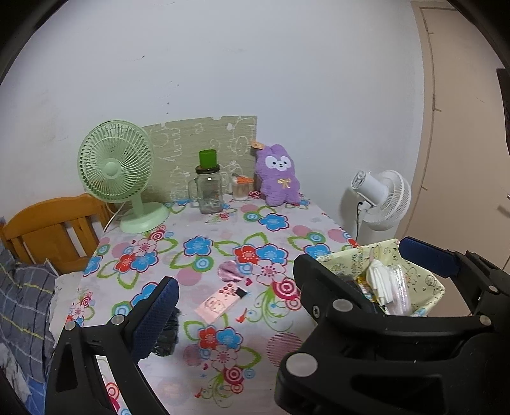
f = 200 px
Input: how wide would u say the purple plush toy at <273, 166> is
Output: roughly 11 cm
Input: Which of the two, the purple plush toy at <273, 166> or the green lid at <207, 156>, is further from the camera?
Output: the purple plush toy
